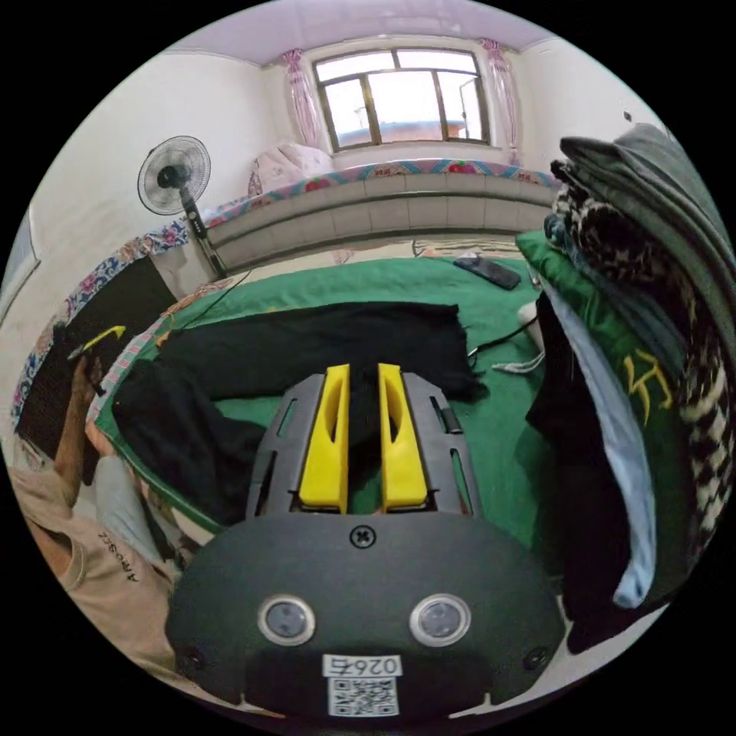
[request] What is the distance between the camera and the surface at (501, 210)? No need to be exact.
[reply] 39 inches
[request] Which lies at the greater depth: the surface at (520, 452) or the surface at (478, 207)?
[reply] The surface at (478, 207)
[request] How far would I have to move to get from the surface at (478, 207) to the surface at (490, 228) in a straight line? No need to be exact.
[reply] 7 inches
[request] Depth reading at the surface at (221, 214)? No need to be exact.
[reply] 45 inches
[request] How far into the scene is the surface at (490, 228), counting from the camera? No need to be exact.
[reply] 43 inches
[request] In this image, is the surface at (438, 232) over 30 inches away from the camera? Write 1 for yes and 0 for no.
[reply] 1
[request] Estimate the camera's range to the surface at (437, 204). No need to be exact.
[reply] 42 inches
